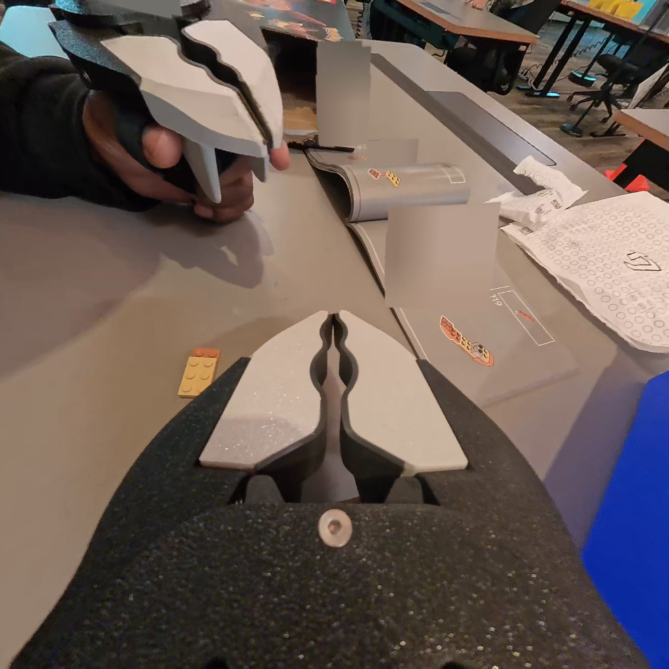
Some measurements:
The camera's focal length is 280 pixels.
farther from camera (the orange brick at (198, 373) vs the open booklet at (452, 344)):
The open booklet
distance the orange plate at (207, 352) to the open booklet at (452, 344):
172 millimetres
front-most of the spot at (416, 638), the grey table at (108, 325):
The spot at (416, 638)
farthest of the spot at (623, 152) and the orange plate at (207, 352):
The spot at (623, 152)
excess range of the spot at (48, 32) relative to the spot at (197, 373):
228 millimetres
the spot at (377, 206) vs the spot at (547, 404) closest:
The spot at (547, 404)
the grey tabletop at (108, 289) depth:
193 millimetres
